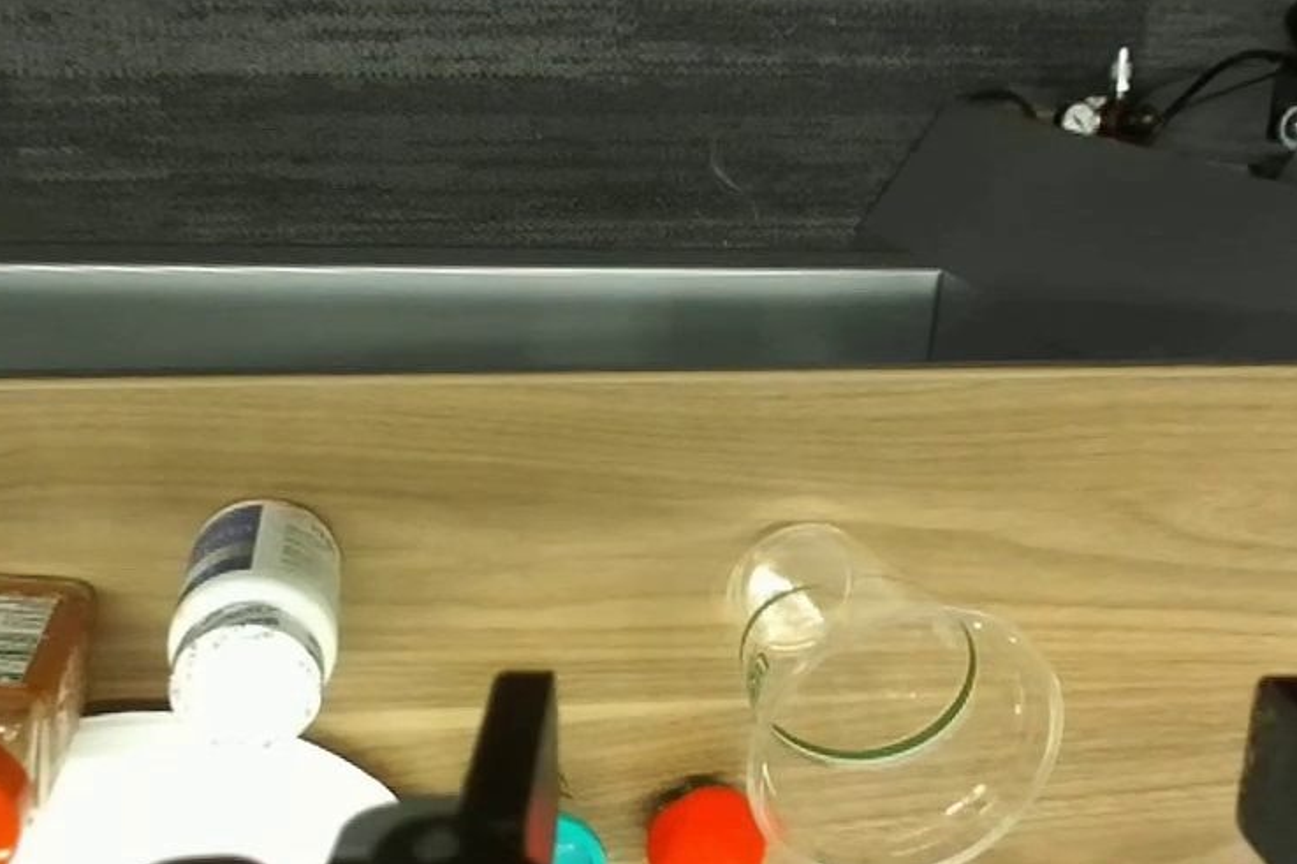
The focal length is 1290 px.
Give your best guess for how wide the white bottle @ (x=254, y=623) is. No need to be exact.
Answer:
4 centimetres
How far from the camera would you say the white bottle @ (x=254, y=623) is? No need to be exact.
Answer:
34 centimetres
